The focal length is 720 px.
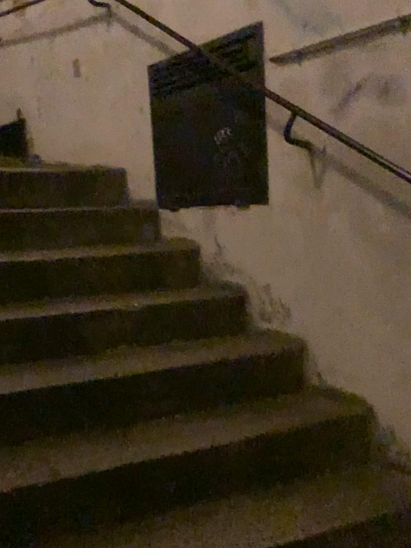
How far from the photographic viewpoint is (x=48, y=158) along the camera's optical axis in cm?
411

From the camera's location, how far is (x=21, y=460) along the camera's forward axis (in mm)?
1907

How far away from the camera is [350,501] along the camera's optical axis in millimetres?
2031

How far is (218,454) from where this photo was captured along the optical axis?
2.08 meters

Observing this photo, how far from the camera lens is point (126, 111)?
340cm

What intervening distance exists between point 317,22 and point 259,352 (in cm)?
109

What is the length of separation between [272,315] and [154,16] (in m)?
1.43

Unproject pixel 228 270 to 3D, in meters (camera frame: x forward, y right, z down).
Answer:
(2.85, 0.09, -0.01)

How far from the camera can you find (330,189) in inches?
93.2

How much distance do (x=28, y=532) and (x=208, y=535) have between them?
459 millimetres

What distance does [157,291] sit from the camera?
2.85 meters

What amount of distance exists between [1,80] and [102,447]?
344cm

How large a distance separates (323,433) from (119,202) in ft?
5.20

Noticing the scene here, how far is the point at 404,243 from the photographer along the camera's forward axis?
2131mm

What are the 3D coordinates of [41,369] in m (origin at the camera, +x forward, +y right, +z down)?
(2.26, -0.52, 0.30)

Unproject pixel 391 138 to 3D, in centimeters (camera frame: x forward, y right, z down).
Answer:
(215, 54, -39)

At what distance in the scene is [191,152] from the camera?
299 centimetres

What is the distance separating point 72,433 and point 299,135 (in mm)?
1228
